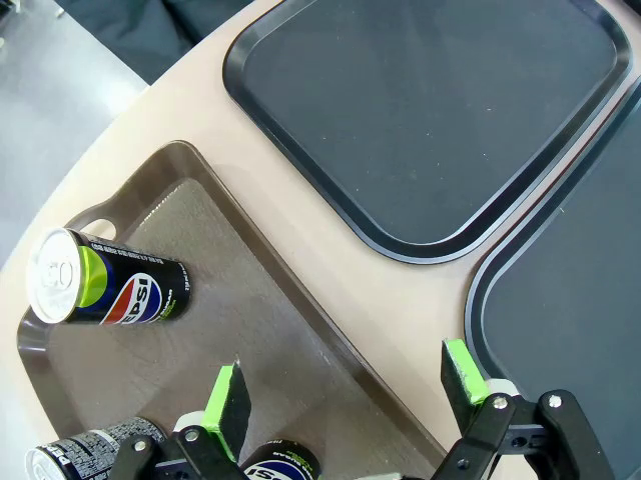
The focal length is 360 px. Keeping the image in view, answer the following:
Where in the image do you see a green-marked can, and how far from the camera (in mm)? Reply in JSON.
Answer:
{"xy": [105, 290], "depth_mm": 166}

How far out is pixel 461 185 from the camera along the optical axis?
0.24 meters

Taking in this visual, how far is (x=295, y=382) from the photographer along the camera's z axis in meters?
0.24

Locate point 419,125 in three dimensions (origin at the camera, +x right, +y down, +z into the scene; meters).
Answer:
(0.072, -0.087, 0.249)

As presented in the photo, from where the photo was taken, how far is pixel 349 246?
9.76 inches

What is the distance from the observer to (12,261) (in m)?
0.31

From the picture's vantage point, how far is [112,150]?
299 mm

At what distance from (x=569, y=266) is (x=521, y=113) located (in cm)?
12.0

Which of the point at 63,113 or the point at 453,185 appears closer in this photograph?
the point at 453,185

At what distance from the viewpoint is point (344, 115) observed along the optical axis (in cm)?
26.0

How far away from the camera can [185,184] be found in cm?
27.5

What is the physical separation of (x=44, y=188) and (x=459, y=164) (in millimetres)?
1366

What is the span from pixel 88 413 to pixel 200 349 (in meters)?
0.15

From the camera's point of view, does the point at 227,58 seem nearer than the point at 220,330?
No

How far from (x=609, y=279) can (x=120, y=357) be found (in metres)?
0.40

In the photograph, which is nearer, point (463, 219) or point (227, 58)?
point (463, 219)

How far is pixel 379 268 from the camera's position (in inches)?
9.53

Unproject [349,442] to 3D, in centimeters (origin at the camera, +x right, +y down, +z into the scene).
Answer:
(2.0, 13.7, 22.5)
